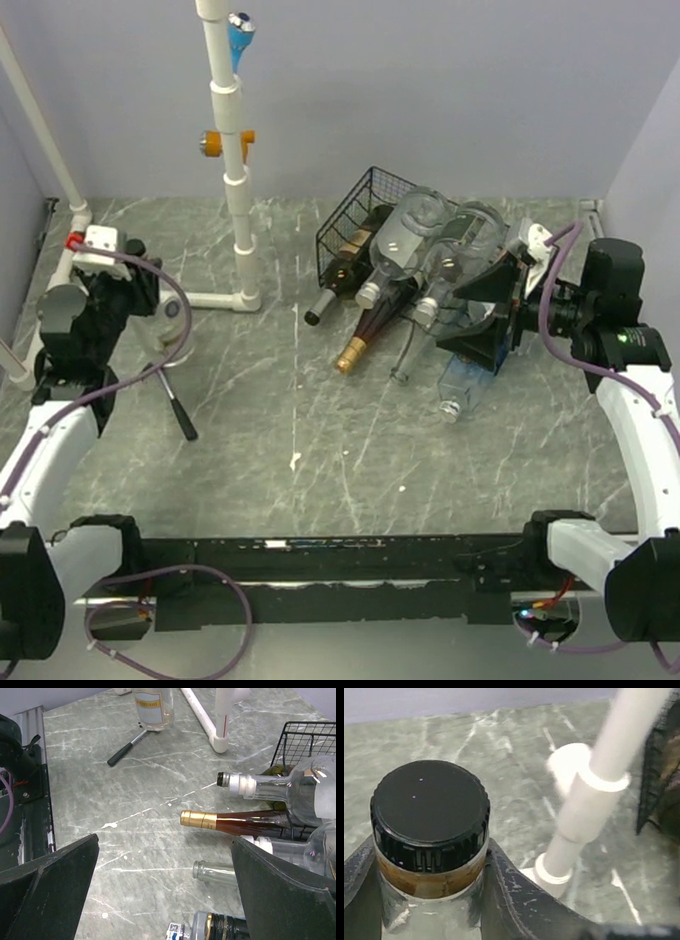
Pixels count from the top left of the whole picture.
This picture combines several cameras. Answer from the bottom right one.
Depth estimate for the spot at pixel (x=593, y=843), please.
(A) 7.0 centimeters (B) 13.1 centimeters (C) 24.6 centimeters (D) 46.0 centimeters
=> (D) 46.0 centimeters
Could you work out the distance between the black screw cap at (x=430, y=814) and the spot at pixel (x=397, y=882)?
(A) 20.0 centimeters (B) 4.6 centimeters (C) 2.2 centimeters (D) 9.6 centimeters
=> (C) 2.2 centimeters
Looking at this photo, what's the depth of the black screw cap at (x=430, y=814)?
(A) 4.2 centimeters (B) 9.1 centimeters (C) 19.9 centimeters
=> (B) 9.1 centimeters
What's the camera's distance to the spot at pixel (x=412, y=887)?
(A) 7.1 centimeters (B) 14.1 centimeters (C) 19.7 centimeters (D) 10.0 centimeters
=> (D) 10.0 centimeters
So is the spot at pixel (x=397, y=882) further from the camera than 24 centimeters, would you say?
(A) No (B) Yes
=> (A) No
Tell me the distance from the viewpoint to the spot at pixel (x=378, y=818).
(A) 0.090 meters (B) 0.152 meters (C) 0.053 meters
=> (A) 0.090 meters
